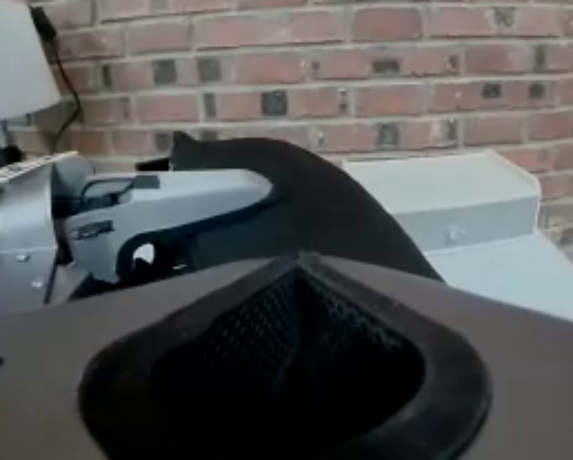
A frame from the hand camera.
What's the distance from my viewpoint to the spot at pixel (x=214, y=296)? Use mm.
93 mm

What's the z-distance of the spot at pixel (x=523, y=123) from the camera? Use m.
0.47 m

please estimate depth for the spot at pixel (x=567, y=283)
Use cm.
34 cm

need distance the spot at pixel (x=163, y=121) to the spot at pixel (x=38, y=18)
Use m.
0.28 m

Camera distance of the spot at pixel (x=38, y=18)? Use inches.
16 in

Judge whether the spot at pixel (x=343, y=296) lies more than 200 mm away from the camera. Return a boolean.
false

